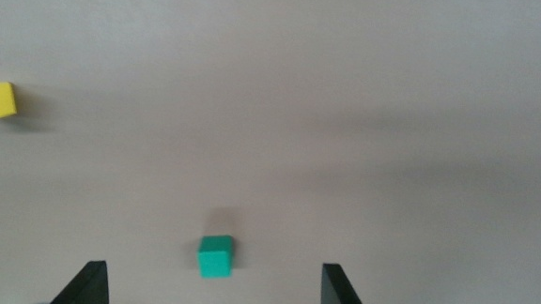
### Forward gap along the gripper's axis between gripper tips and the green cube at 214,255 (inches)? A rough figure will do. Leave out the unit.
16

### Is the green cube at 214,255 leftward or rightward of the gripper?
left

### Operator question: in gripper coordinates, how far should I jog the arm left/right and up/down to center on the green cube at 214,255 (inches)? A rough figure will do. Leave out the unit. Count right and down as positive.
-1, 7

